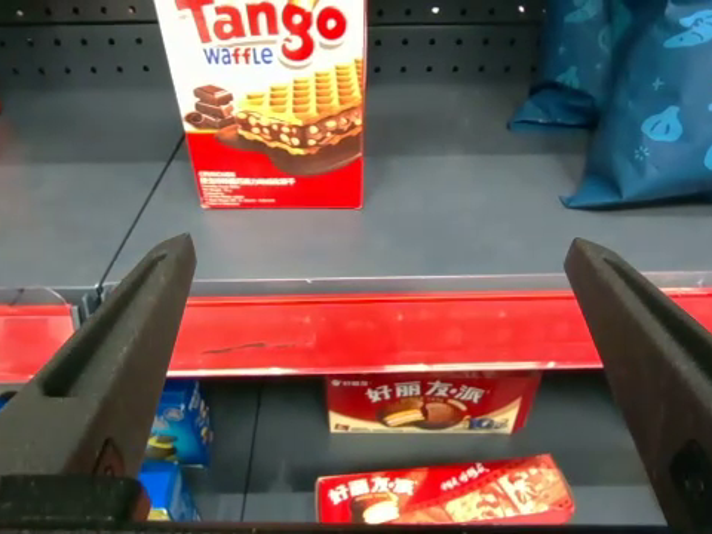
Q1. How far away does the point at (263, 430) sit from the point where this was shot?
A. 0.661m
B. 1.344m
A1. A. 0.661m

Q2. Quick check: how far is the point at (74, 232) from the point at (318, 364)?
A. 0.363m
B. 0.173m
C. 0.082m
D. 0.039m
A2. B. 0.173m

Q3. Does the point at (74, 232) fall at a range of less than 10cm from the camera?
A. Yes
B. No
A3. B. No

